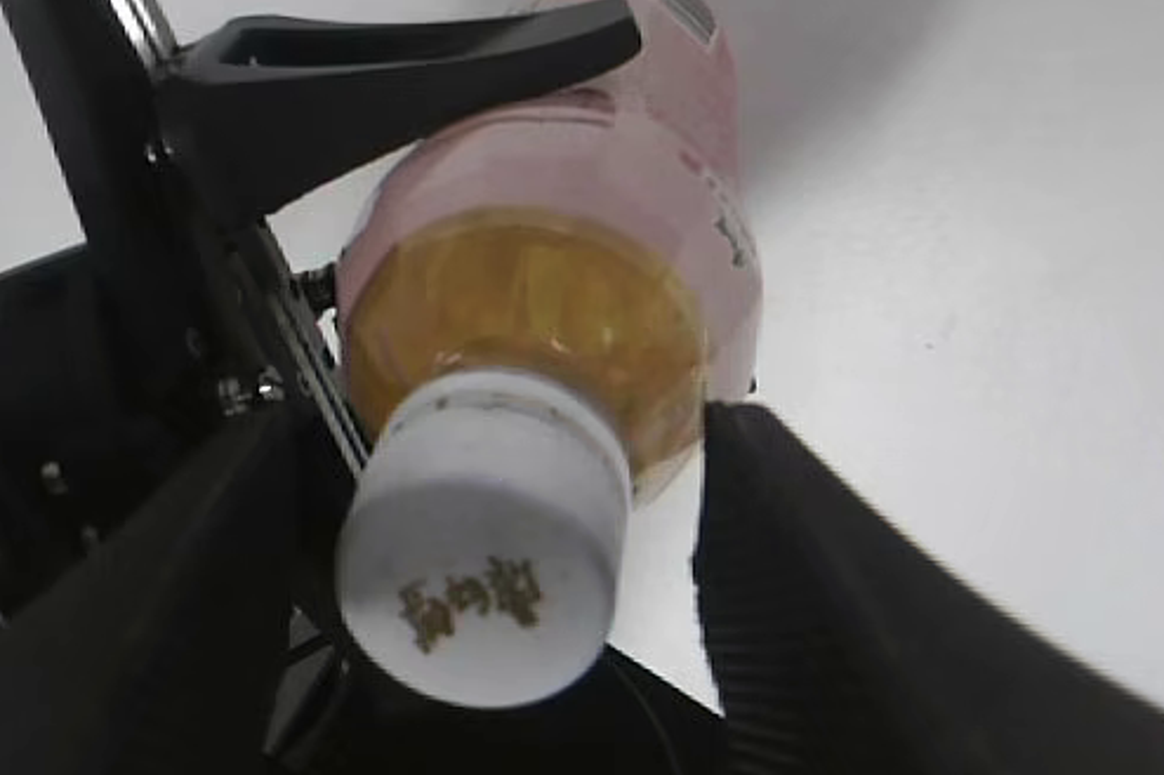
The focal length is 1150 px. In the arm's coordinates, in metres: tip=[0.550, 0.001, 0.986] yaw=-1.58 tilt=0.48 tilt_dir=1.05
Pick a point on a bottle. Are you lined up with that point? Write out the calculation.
Bottle: at (561, 257)
Where the gripper would land: (495, 489)
Gap right in the picture ~ 0.000 m
Gap up in the picture ~ 0.021 m
Picture right, in the arm's axes = (cos(yaw), sin(yaw)) = (cos(-1.58), sin(-1.58)) = (-0.009, -1.000)
Picture up, in the arm's axes = (-sin(yaw), cos(yaw)) = (1.000, -0.009)
Move = gap right * picture right + gap up * picture up = 0.000 * (-0.009, -1.000) + 0.021 * (1.000, -0.009) = (0.021, 0.000) m
Goal = tip + move = (0.550, 0.001) + (0.021, 0.000) = (0.571, 0.001) m
Distance to move = sqrt(0.021**2 + 0.000**2) = 0.021 m
Lined up (within 0.02 m)? 0.021 >= 0.02, so no
